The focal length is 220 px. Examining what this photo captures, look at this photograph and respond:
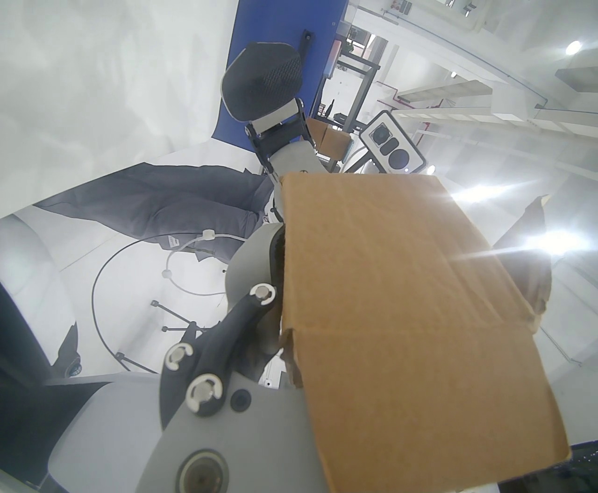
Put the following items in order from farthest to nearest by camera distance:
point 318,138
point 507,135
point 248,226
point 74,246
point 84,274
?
point 507,135 → point 84,274 → point 74,246 → point 248,226 → point 318,138

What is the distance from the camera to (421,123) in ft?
22.491

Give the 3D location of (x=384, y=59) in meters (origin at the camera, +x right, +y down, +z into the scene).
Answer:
(2.428, -4.858, 5.537)

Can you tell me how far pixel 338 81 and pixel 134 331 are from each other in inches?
211.02

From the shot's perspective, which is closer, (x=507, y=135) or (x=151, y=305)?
(x=151, y=305)

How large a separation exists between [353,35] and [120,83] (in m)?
7.001

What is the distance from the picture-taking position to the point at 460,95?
5.327 meters

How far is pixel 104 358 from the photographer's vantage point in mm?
1433

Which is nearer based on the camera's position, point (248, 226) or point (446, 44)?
point (248, 226)

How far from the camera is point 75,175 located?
20.6cm

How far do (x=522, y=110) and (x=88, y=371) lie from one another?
292.74 inches

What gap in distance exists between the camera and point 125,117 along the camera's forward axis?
240 millimetres

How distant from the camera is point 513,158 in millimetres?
4530

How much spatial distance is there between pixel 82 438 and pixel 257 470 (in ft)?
1.323

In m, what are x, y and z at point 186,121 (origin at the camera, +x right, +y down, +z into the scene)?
(-0.173, -0.206, 0.362)

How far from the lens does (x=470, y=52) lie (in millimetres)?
4043

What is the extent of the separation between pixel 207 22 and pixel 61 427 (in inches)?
25.09

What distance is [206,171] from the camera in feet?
2.943

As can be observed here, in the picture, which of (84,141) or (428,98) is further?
(428,98)

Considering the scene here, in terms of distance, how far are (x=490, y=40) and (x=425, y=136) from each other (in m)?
3.017

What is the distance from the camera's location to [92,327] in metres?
1.244

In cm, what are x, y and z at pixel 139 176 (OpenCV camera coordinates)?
(-53.1, -24.2, 76.4)

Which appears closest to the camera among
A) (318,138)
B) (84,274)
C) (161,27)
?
(161,27)
